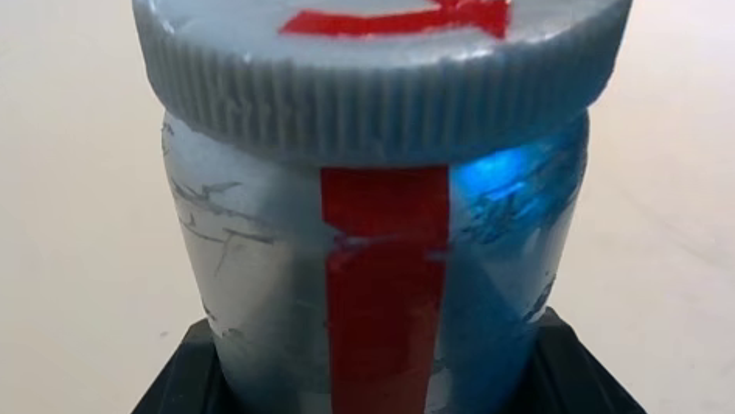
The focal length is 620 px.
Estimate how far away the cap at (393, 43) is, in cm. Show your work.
True size ≈ 4.5 cm
Edges: (142, 43), (617, 43)
Size in pixels = 617 - 142 = 475 px
Distance from the camera = focal length * true size / size in pixels = 620 * 4.5 / 475 = 5.9 cm
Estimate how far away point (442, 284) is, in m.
0.066
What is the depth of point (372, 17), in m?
0.055
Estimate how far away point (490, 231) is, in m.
0.062
